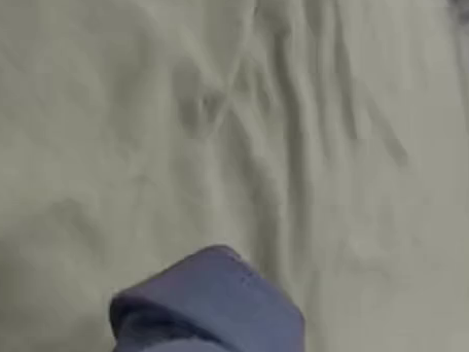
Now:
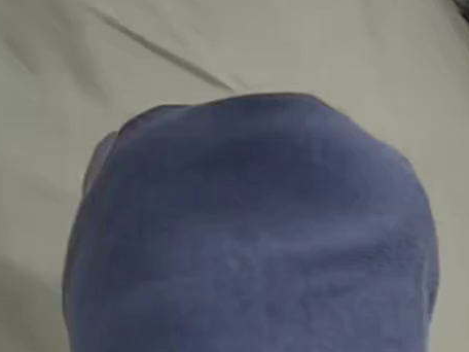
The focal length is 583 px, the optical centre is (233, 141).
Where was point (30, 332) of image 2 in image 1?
[327, 326]
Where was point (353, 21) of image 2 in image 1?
[466, 156]
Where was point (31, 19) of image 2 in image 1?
[326, 60]
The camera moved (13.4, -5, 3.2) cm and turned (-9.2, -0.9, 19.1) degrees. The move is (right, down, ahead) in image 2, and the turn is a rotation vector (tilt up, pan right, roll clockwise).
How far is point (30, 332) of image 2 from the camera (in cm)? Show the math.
In image 1: (327, 326)
Lens distortion: too large to triangulate
Depth ≈ 20.2 cm
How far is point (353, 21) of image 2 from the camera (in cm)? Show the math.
In image 1: (466, 156)
Lens distortion: too large to triangulate
Depth ≈ 62.0 cm
